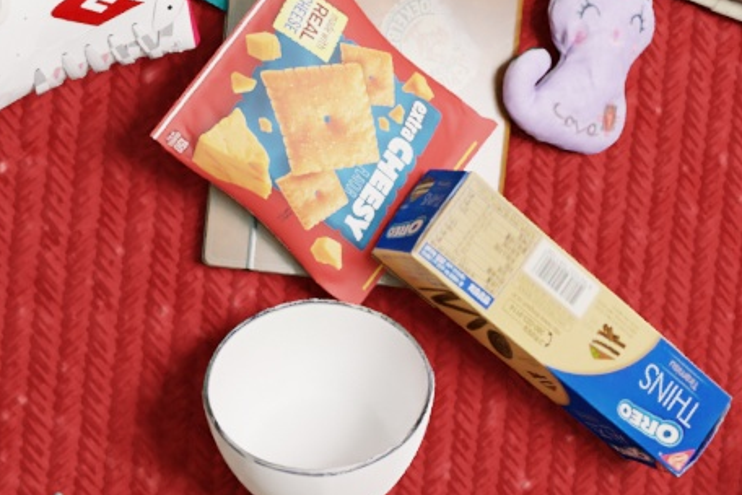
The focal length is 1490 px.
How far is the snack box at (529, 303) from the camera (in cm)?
79.9
